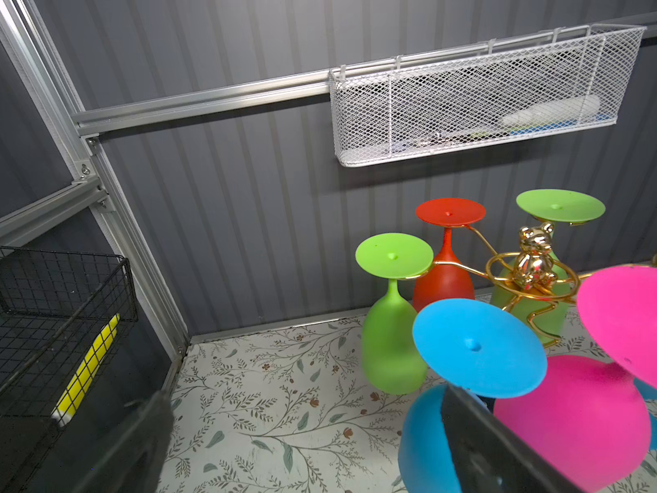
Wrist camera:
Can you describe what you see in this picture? Colourful upside-down wine glasses hang on a gold wire rack with a shiny bear figure, on a leaf-patterned surface in front of a grey ribbed wall with a white mesh basket.
depth check: the gold bear near 533,260 vs pixel 504,236, which is farther Pixel 504,236 sits farther back.
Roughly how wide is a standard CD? A standard CD is about 12 centimetres across.
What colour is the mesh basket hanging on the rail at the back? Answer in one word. White
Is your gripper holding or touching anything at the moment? No, my gripper doesn't appear to be holding anything.
From where this photo was taken, how far away is the spot near 86,371 (cm)? Estimated at 24.0 centimetres.
